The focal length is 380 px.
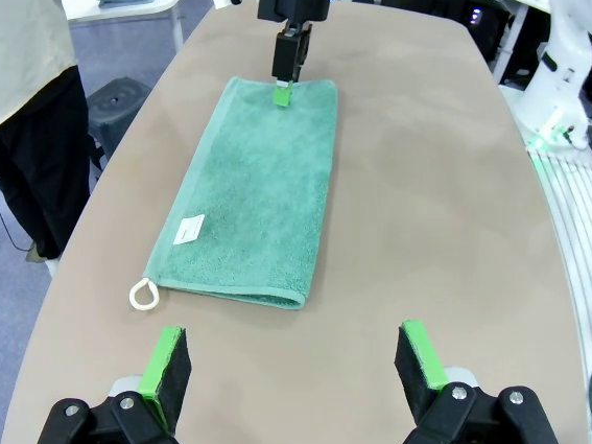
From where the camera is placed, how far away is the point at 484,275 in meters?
0.38

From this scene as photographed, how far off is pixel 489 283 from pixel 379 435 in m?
0.20

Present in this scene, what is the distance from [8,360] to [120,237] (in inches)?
46.78

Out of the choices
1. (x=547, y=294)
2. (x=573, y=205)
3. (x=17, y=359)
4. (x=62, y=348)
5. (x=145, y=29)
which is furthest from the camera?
(x=145, y=29)

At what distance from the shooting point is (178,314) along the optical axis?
338 mm

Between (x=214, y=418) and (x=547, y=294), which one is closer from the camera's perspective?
(x=214, y=418)

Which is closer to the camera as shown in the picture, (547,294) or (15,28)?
(547,294)

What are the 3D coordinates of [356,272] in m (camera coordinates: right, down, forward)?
(0.061, 0.050, 0.375)

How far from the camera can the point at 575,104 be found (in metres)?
0.67

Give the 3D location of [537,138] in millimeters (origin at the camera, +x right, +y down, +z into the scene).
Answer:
(548, -192, 726)

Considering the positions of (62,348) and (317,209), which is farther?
(317,209)

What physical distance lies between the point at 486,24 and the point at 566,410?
6.616 feet

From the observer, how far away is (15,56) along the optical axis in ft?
1.59

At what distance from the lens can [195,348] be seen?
32.0cm

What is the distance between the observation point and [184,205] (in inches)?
16.17

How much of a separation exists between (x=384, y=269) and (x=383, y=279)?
0.039 feet

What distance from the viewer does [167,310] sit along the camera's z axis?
1.113 ft

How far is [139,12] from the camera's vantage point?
30.64 inches

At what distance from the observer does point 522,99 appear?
750mm

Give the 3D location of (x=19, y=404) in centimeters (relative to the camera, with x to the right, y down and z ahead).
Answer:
(-26.9, 17.6, 26.5)

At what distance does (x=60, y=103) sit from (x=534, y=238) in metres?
0.84

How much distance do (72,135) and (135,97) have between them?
1.877 feet

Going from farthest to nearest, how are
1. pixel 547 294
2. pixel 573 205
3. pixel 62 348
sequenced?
pixel 573 205, pixel 547 294, pixel 62 348
